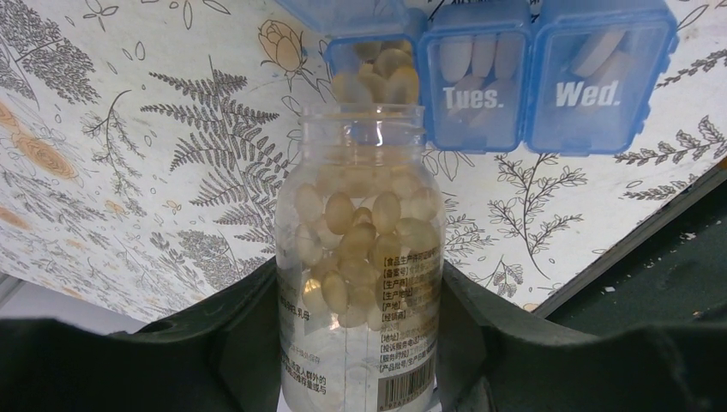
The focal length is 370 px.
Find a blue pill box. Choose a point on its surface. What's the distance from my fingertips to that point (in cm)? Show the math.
Where the fingertips would meet: at (359, 256), depth ~ 14.9 cm
Blue pill box: at (604, 45), depth ~ 8.6 cm
Forward = object depth - fingertip depth = 8.6 - 14.9 = -6.3 cm
Right of the fingertips ~ 5.9 cm
Down from the fingertips ~ -5.8 cm
Straight-line distance = sqrt(forward**2 + right**2 + down**2) = sqrt((-6.3)**2 + 5.9**2 + (-5.8)**2) = 10.4 cm
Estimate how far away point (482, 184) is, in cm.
15.8
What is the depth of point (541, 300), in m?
0.211
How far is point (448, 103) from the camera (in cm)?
10.9
